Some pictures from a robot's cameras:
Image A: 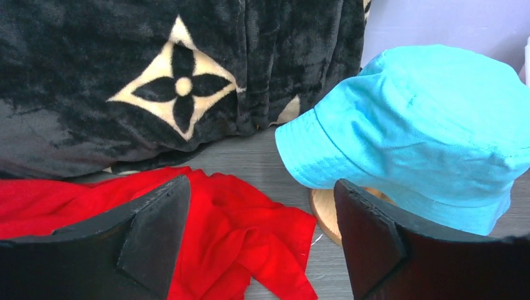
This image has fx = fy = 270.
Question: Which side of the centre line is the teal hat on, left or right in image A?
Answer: Right.

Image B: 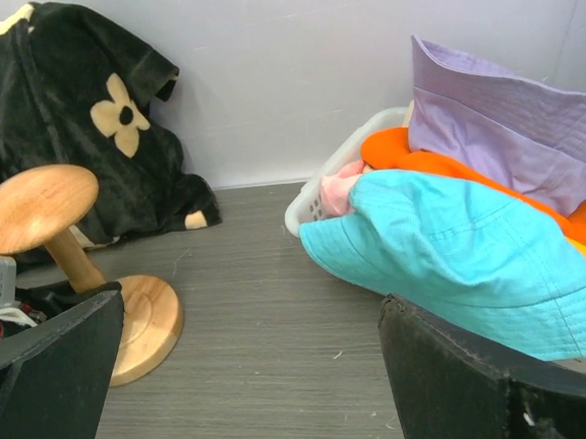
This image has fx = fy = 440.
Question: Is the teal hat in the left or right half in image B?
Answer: Right.

